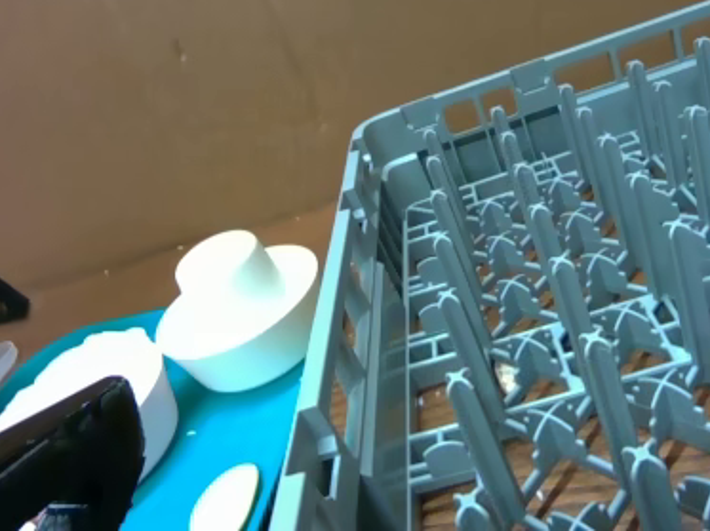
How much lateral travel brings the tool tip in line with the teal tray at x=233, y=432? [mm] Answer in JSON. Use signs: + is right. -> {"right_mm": -125}
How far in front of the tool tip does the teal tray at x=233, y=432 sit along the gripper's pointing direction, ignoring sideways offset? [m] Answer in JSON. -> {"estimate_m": 0.211}
